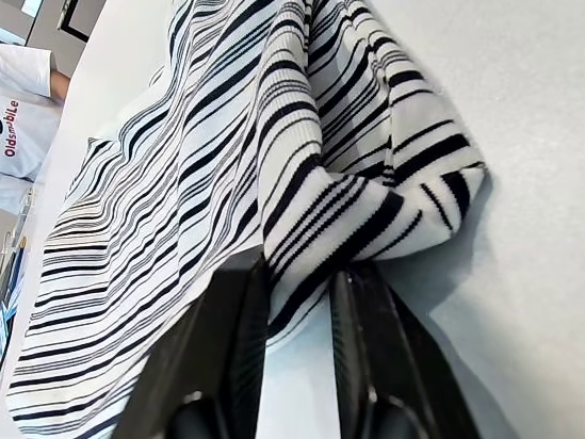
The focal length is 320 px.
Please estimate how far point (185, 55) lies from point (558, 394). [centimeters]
Close to 26.8 centimeters.
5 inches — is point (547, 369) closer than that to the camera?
yes
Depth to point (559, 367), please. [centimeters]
Maybe 6.1 centimeters.
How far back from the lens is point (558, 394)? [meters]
It's about 0.059 meters away.
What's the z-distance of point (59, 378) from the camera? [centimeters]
About 21.5 centimeters from the camera.
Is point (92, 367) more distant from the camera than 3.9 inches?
yes
